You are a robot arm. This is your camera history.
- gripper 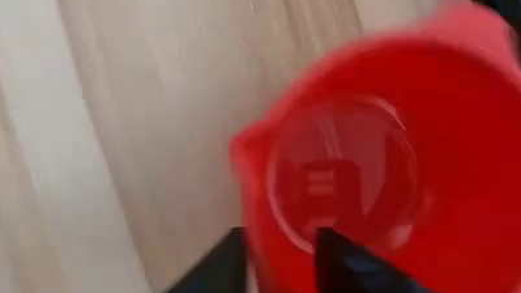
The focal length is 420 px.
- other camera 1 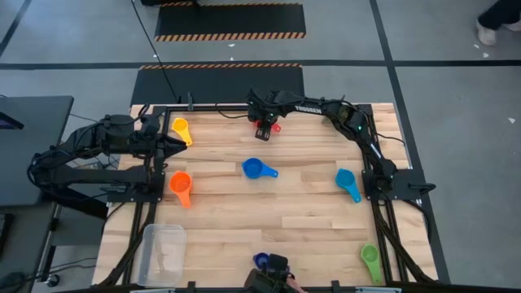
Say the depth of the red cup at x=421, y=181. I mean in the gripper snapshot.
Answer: around 13.1 cm
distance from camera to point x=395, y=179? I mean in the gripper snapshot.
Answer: around 13.3 cm
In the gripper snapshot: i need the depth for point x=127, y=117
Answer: around 13.4 cm
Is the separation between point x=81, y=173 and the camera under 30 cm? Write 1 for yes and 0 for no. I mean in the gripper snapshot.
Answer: 1
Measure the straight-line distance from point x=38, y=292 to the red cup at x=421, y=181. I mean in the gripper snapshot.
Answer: around 12.5 cm
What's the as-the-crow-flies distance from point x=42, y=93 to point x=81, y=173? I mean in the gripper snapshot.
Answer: around 2.7 cm
